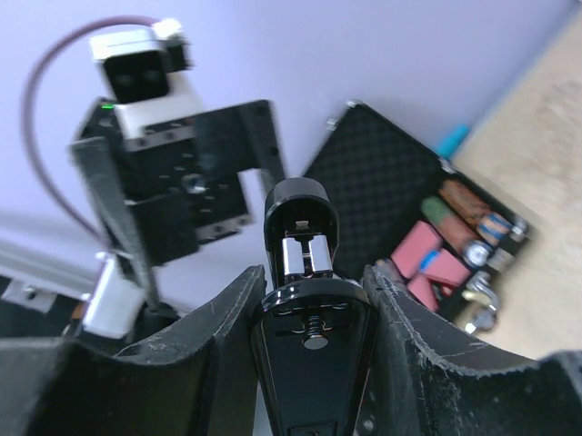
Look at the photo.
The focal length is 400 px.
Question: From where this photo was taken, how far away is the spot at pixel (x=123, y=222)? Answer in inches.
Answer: 10.0 inches

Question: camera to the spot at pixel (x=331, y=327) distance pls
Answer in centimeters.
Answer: 11.1 centimeters

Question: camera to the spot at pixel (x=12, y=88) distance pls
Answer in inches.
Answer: 26.1 inches

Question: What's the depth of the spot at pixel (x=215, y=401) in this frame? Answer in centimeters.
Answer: 7.4 centimeters

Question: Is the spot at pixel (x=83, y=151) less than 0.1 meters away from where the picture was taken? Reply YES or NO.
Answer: NO

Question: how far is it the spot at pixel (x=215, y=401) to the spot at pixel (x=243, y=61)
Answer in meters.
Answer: 0.681 meters

